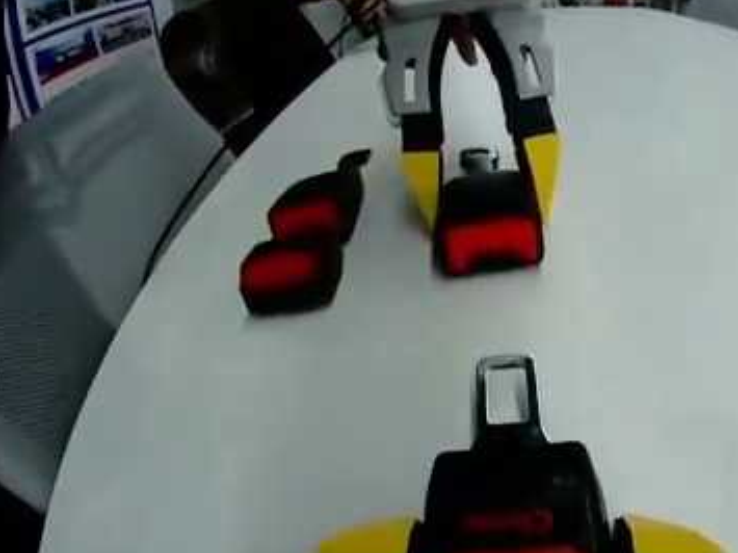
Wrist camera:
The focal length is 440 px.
Which is the closer of the two, pixel (545, 57) or pixel (603, 464)?

pixel (603, 464)

I want to know how far pixel (348, 466) is from the camera.

6.0 in

Which is closer: pixel (221, 466), pixel (651, 119)?

pixel (221, 466)

between pixel (206, 65) and pixel (581, 80) which is further from camera

pixel (206, 65)

What's the spatial distance between pixel (221, 466) and pixel (581, 80)?

21.3 in

Could you work out the distance between pixel (603, 464) and pixel (545, 57)?

8.3 in

